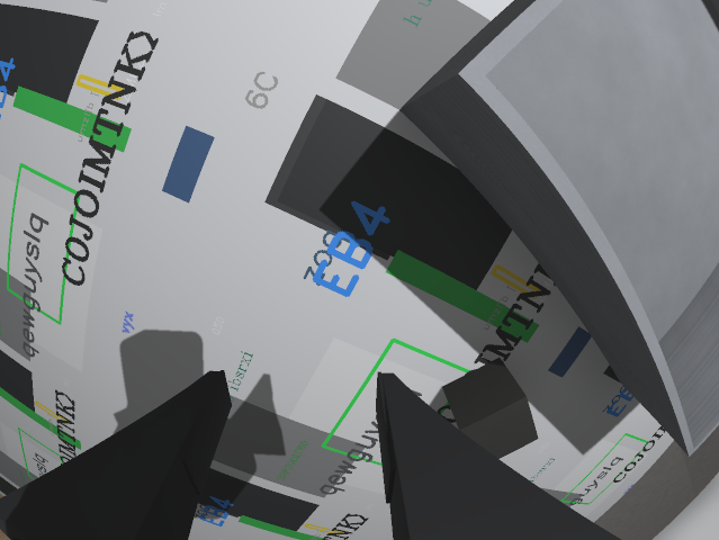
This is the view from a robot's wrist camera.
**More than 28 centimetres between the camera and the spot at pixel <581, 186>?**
no

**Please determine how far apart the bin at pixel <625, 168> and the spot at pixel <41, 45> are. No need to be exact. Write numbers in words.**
thirty-six centimetres

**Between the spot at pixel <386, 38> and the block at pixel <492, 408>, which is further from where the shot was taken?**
the block at pixel <492, 408>

